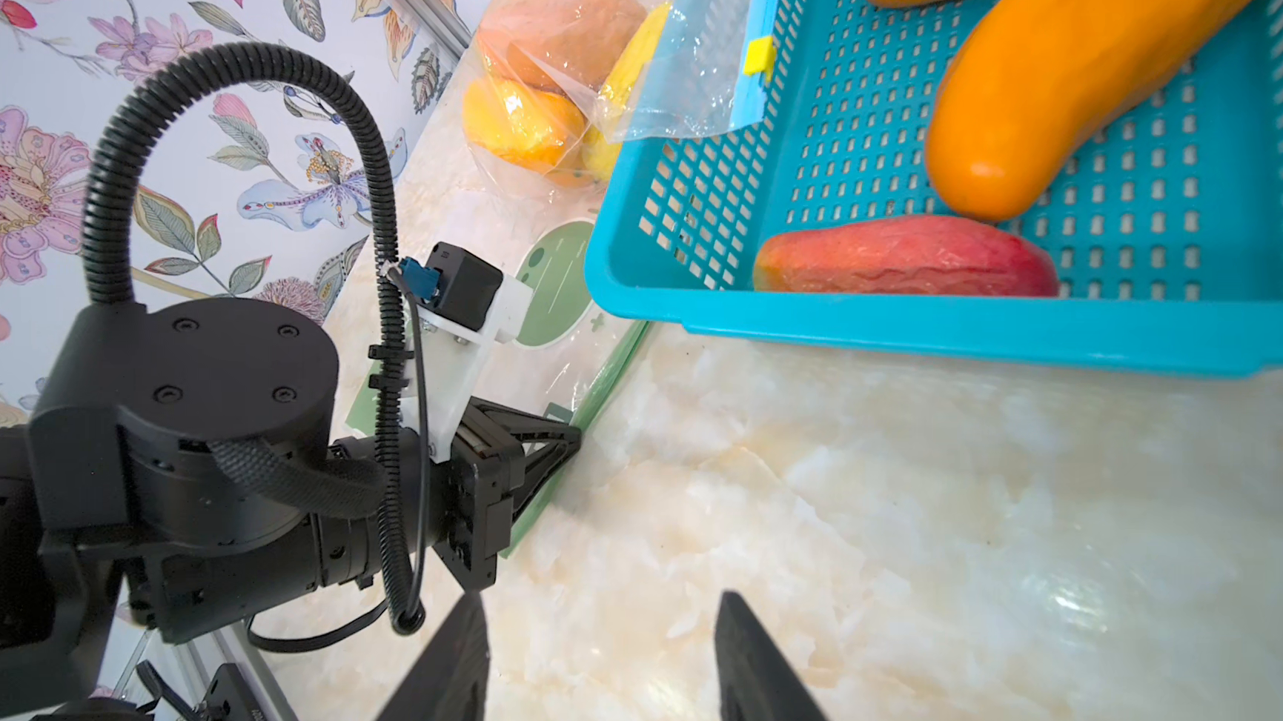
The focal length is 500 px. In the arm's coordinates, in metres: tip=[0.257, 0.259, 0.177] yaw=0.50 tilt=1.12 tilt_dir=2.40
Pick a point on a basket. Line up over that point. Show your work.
Basket: pixel (1185, 218)
Spot straight below the gripper: (826, 654)
Error right in the image ≈ 0.172 m
Error up in the image ≈ 0.141 m
Image right, in the arm's axes = (cos(yaw), sin(yaw)) = (cos(0.50), sin(0.50)) = (0.878, 0.479)
Image up, in the arm's axes = (-sin(yaw), cos(yaw)) = (-0.479, 0.878)
Move = error right × image right + error up × image up = 0.172 × (0.878, 0.479) + 0.141 × (-0.479, 0.878) = (0.083, 0.206) m
New position = tip + move = (0.257, 0.259) + (0.083, 0.206) = (0.340, 0.465) m
Length of the move = √(0.083² + 0.206²) = 0.222 m
Lined up already (within 0.02 m)? 0.222 ≥ 0.02, so no
